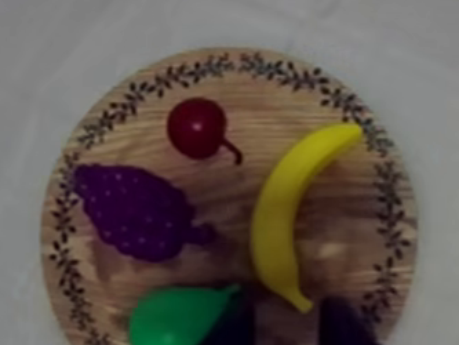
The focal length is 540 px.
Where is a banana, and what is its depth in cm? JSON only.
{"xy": [284, 224], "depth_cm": 38.8}
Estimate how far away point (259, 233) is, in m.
0.387
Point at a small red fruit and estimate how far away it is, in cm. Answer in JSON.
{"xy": [197, 124], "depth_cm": 38.8}
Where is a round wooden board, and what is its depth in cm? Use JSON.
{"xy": [379, 189], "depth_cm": 41.6}
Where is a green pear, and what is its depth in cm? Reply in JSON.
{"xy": [167, 330], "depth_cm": 34.9}
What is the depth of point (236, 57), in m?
0.430
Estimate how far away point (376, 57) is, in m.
0.443
